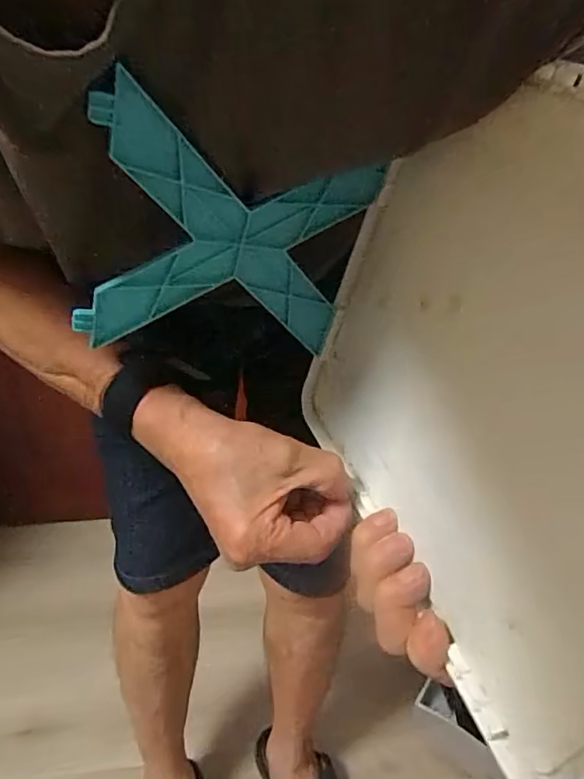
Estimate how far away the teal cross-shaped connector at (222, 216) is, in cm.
28.7
